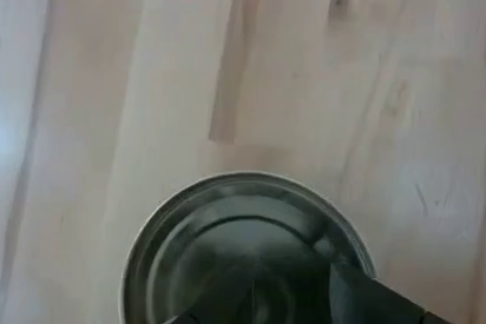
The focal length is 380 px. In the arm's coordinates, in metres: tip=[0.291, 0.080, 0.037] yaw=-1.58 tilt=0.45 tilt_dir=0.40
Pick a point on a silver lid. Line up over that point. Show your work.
Silver lid: at (244, 255)
Where the gripper would land: (298, 271)
Offset right in the picture ≈ -0.018 m
Offset up in the picture ≈ 0.006 m
Picture right, in the arm's axes = (cos(yaw), sin(yaw)) = (cos(-1.58), sin(-1.58)) = (-0.009, -1.000)
Picture up, in the arm's axes = (-sin(yaw), cos(yaw)) = (1.000, -0.009)
Move = offset right × picture right + offset up × picture up = -0.018 × (-0.009, -1.000) + 0.006 × (1.000, -0.009) = (0.006, 0.018) m
Target = tip + move = (0.291, 0.080) + (0.006, 0.018) = (0.297, 0.098) m
Length of the move = √(0.006² + 0.018²) = 0.019 m
Lined up already (within 0.02 m)? 0.019 < 0.02, so yes
